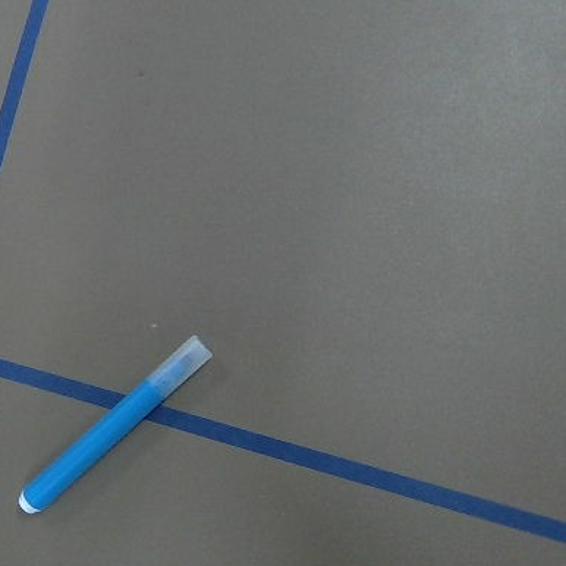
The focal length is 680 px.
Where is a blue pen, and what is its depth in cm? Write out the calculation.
Pixel: (185, 361)
Opposite edges: (22, 509), (203, 344)
Apparent size = √((203 − 22)² + (509 − 344)²) = 245 px
Physical size ≈ 13.3 cm
Depth = focal length × physical size ÷ apparent size = 680 × 13.3 ÷ 245 = 36.9 cm
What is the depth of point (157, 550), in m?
0.366
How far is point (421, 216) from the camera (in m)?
0.364
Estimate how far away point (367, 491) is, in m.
0.353
